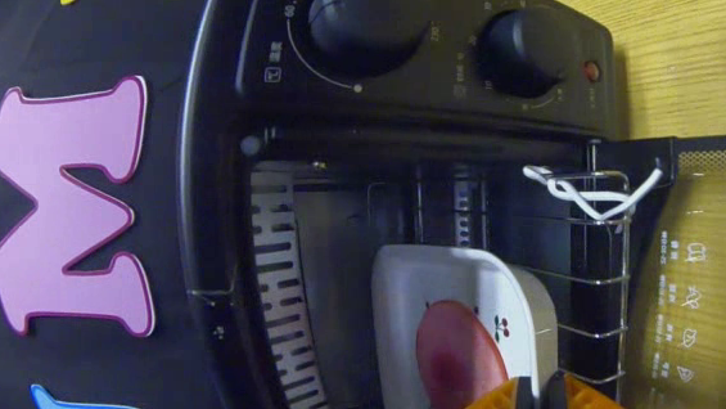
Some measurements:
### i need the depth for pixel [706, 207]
13.1 cm

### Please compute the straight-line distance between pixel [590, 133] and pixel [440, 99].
7.3 cm

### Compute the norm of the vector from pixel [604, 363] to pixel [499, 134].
12.1 cm

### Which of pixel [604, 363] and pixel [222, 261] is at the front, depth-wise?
Pixel [222, 261]

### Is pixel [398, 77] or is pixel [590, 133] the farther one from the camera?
Pixel [590, 133]

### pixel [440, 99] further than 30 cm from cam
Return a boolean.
False

